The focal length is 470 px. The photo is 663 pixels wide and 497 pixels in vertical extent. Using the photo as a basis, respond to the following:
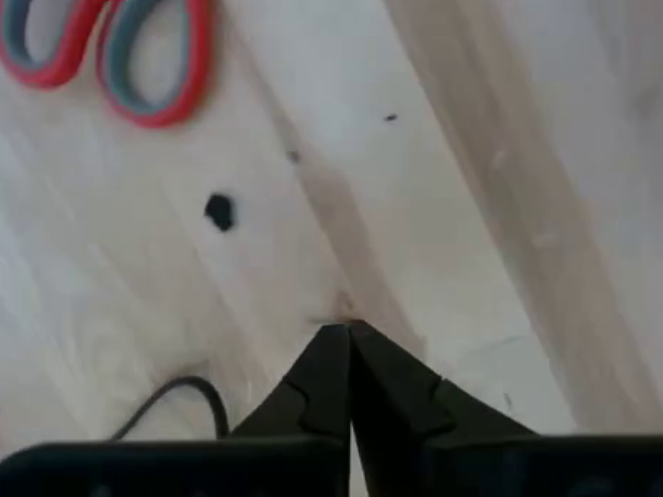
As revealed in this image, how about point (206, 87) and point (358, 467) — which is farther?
point (358, 467)

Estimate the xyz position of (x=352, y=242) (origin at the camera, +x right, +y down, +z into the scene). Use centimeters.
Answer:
(0.7, -0.2, 16.4)

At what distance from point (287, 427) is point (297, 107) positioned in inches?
4.63

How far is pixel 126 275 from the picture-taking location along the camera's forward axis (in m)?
0.180

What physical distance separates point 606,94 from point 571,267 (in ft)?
0.175

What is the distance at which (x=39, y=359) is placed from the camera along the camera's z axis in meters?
0.197

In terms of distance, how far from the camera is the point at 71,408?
0.202 meters

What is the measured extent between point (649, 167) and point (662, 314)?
48mm

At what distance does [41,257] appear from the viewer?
0.184m

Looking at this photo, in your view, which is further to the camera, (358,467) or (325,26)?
(358,467)

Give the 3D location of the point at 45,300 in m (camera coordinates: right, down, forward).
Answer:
(-0.122, 0.022, 0.189)

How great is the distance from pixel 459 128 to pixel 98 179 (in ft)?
0.427

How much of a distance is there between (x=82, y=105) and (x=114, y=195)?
34 mm

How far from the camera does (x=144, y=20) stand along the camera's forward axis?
0.154m

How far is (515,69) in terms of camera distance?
5.64 inches

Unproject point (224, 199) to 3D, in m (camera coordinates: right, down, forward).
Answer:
(-0.039, -0.018, 0.166)

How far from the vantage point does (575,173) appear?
0.488 ft

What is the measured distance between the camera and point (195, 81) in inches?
6.02

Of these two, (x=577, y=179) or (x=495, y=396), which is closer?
(x=577, y=179)

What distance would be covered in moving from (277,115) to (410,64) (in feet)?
0.148

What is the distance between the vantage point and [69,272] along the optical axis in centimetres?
18.3
